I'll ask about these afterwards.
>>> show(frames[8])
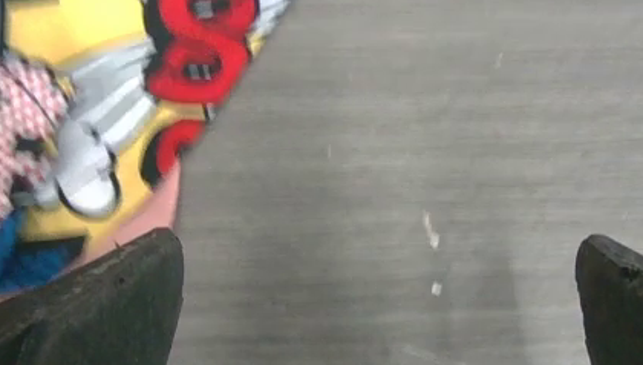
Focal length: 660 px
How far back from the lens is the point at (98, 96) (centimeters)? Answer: ~21.1 centimetres
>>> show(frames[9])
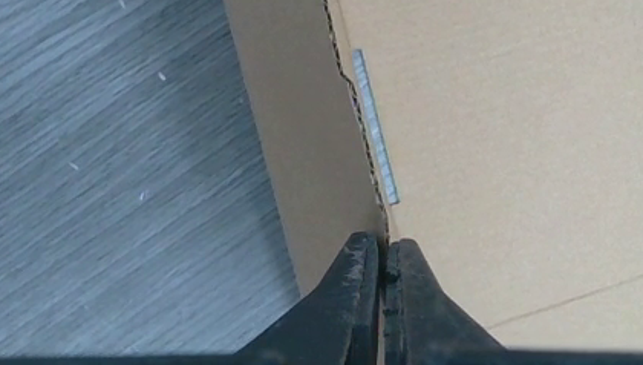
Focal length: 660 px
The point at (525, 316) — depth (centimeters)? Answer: ~26.2 centimetres
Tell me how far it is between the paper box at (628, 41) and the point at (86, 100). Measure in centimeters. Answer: ~20.3 centimetres
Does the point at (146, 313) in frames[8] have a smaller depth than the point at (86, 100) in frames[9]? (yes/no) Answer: yes
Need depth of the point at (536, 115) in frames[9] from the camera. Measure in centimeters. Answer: ~24.9 centimetres
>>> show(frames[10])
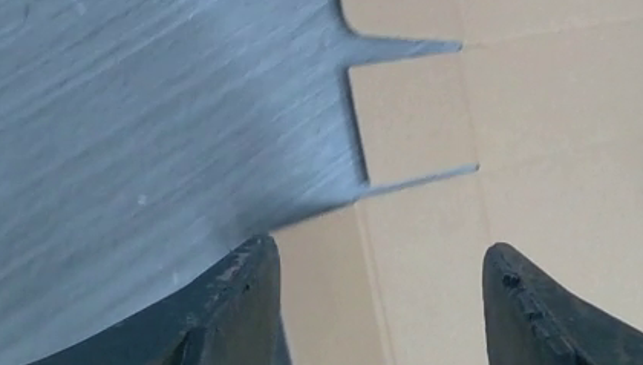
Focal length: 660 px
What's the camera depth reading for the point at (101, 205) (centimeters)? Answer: ~28.2 centimetres
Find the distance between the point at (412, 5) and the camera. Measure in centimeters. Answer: ~30.5 centimetres
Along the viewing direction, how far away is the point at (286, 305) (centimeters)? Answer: ~29.8 centimetres
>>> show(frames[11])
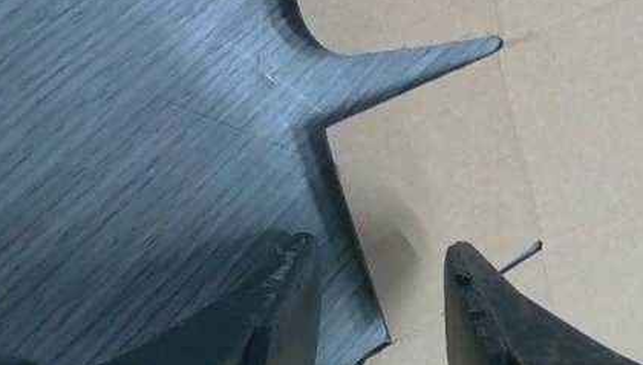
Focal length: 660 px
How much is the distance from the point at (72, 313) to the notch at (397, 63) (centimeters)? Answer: ~8.9 centimetres
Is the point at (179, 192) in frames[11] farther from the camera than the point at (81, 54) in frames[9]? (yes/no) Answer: no
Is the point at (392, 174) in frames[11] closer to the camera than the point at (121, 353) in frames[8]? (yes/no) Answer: no
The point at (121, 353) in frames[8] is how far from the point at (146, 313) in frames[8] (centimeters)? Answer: ~1.3 centimetres
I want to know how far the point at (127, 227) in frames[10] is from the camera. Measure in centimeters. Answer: ~28.4 centimetres
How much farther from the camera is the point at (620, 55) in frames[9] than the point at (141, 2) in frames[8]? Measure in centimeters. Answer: 3.3 centimetres
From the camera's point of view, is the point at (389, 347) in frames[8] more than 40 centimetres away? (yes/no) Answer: no
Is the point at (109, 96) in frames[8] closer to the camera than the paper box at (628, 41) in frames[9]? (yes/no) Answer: yes
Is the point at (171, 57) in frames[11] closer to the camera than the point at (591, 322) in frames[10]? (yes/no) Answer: no
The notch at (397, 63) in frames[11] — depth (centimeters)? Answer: ~15.8 centimetres
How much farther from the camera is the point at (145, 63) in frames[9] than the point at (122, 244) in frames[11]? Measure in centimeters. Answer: 9.9 centimetres
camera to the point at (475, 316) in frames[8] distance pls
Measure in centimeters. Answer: ~19.5 centimetres
